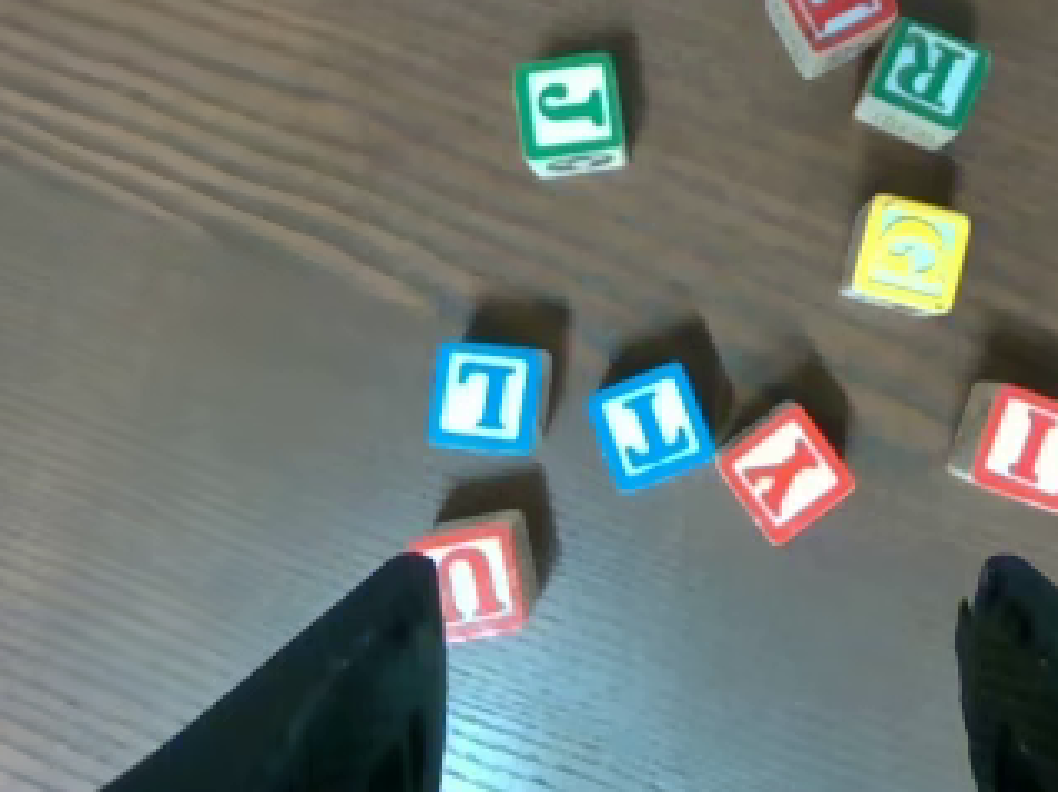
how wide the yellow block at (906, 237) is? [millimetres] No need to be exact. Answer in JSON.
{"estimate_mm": 32}
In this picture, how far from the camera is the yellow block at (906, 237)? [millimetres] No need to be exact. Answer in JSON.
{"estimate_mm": 321}
